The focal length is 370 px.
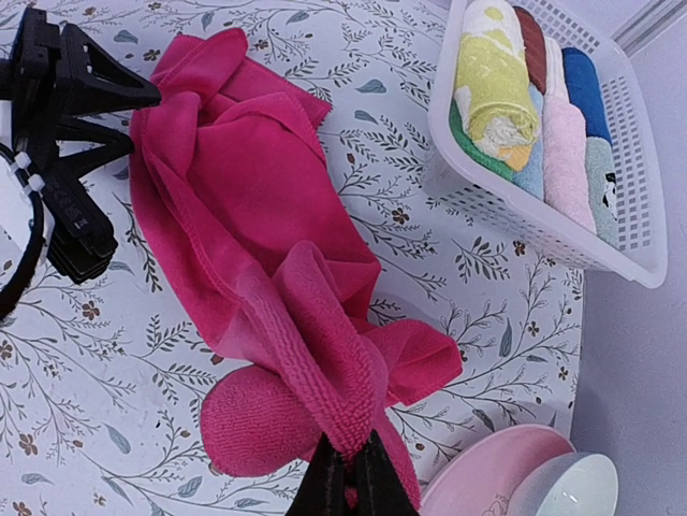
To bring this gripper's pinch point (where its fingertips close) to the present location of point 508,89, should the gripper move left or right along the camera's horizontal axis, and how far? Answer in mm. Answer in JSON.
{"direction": "right", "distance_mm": 97}

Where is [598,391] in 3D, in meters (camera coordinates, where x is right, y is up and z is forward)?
(0.269, -0.144, 0.307)

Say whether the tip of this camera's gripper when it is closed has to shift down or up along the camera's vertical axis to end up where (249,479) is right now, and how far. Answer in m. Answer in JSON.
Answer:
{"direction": "down", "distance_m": 0.105}

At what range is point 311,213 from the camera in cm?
26.4

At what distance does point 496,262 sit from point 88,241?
30.9 cm

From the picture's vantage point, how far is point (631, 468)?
9.74 inches

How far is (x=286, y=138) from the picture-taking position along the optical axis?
0.844 feet

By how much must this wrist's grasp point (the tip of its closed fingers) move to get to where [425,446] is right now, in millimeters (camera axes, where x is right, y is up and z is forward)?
(62, -98, 164)

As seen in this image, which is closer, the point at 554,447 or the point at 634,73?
the point at 554,447

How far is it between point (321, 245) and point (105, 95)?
17.5 centimetres

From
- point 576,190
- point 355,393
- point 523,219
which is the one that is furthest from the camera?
point 576,190

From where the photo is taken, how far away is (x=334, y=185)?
0.291m

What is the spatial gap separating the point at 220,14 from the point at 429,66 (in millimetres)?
232

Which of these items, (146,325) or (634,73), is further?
(634,73)

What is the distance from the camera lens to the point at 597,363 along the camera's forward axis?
0.317 m

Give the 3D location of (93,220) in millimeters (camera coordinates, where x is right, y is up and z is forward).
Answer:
(-109, 15, 133)

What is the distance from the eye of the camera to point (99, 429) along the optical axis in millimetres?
198

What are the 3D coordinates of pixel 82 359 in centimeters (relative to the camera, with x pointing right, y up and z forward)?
(-18.8, -7.4, 20.8)

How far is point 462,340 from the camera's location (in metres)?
0.287

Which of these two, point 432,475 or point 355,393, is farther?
point 432,475

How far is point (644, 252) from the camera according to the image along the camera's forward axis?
0.864 ft

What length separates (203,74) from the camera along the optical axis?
0.256 meters

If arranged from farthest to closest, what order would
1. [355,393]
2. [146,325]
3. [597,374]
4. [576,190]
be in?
1. [597,374]
2. [576,190]
3. [146,325]
4. [355,393]

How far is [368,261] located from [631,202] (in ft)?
0.927

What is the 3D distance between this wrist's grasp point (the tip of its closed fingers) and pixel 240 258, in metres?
0.158

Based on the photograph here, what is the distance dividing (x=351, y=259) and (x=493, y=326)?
0.141 m

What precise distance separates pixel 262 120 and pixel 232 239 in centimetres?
9.0
